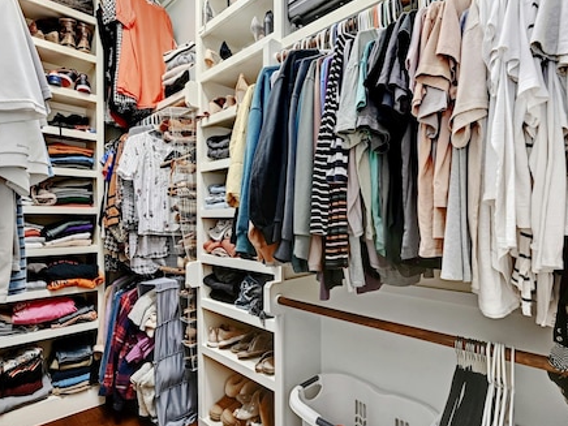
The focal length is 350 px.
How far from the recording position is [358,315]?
1.06 m

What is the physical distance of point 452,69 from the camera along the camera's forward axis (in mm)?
716

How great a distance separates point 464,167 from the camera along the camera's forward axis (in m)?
0.69

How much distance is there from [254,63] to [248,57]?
73 mm

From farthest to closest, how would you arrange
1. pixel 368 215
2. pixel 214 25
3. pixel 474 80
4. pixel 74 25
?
pixel 74 25 → pixel 214 25 → pixel 368 215 → pixel 474 80

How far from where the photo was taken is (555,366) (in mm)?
718

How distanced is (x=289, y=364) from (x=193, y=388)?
851 mm

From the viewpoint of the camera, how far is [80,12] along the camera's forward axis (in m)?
2.03

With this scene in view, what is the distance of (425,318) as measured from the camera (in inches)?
38.1

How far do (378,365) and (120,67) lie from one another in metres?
2.04

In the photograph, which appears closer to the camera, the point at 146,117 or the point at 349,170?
the point at 349,170

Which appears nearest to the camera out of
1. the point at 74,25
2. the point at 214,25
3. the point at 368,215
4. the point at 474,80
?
the point at 474,80

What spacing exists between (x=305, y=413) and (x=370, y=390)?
1.06ft

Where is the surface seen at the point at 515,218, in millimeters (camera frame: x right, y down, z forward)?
(382, 10, 604)

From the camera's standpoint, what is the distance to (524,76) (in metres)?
0.61

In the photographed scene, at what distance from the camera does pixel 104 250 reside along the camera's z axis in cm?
206

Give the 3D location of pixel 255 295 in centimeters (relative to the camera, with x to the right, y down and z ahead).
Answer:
(-12, 36, 150)

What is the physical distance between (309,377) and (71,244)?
1.52 meters

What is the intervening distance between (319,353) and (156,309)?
0.88 meters

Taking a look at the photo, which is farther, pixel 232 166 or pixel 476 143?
pixel 232 166

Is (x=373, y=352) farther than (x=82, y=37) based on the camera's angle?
No

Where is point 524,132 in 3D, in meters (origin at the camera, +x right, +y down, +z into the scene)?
(0.42, -0.14, 0.64)

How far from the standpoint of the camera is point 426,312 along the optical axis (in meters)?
0.97
